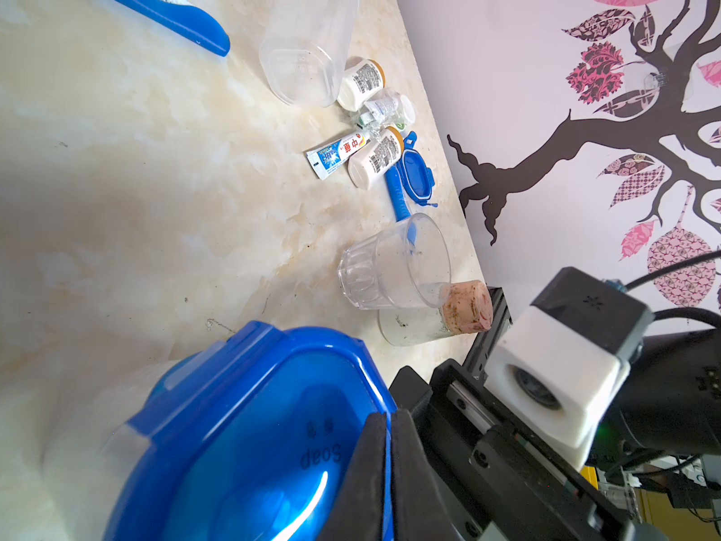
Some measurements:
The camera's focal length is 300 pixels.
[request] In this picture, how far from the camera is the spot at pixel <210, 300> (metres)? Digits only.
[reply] 0.218
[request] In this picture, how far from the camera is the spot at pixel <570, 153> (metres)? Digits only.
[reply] 0.552
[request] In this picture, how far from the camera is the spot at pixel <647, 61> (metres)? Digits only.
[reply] 0.450
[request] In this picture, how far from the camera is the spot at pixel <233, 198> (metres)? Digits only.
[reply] 0.244
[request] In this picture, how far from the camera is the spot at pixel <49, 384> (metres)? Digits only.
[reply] 0.158
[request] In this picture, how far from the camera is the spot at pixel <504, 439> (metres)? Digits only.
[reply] 0.145
